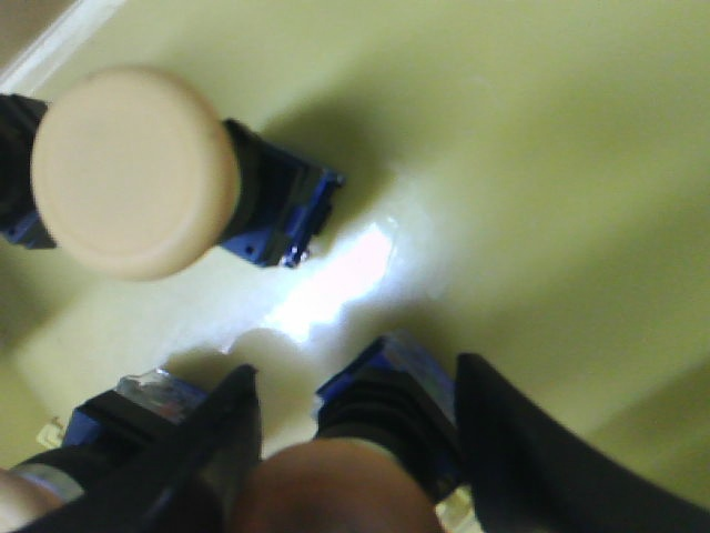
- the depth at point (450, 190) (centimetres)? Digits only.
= 15.9
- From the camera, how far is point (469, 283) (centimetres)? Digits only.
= 15.9
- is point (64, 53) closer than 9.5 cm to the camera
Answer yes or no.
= No
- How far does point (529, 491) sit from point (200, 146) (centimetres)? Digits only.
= 8.3
